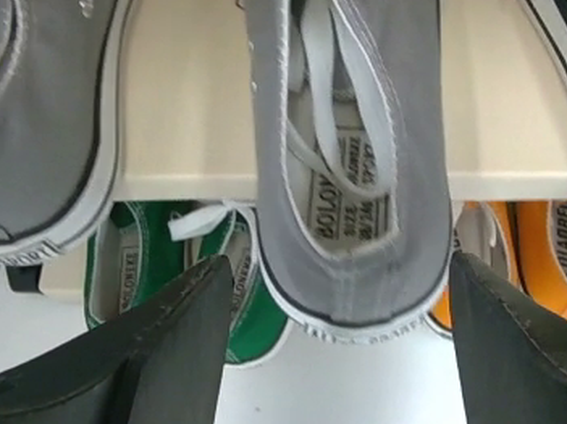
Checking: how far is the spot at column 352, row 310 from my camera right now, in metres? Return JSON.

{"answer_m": 0.191}

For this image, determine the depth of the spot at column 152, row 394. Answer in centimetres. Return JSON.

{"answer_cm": 9.2}

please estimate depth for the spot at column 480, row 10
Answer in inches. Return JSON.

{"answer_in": 10.6}

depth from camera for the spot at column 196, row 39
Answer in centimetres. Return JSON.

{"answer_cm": 27.7}

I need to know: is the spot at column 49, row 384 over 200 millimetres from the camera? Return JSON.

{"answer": false}

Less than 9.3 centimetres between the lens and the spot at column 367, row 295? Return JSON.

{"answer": false}

